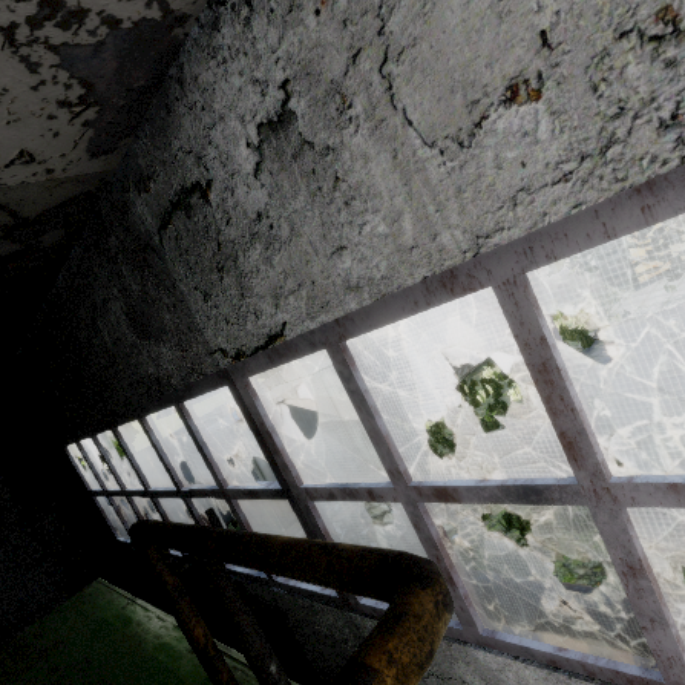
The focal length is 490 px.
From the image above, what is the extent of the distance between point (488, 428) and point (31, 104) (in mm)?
13035

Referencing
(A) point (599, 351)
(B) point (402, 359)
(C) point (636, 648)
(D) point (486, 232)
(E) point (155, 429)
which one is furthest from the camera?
(B) point (402, 359)

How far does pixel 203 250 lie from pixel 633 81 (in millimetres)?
2838

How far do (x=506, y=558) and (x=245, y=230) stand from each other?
742 cm

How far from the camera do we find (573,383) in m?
2.22

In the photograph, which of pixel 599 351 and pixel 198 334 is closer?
pixel 198 334

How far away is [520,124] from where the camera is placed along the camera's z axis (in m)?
1.87

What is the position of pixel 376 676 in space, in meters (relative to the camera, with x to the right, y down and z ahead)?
(0.06, 0.62, 0.88)

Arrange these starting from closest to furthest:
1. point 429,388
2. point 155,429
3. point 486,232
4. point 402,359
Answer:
1. point 486,232
2. point 155,429
3. point 429,388
4. point 402,359

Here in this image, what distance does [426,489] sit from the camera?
3.08 meters

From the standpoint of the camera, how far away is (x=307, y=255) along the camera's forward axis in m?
2.92

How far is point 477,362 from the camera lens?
70.7ft

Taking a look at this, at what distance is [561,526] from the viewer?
8.48 metres

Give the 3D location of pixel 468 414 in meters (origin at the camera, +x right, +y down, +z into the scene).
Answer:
(3.97, 2.30, 15.32)

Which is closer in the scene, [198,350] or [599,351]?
[198,350]

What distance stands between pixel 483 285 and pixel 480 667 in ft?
9.22

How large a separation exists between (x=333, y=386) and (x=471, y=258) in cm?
1421

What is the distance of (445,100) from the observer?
203 centimetres

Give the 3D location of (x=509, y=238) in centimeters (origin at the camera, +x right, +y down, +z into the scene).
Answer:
(70, -43, 206)

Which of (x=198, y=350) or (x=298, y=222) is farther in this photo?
(x=198, y=350)

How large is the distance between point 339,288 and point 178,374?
2.59 meters

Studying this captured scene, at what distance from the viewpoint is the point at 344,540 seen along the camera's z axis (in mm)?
10195

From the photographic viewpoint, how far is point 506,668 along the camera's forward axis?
125 inches
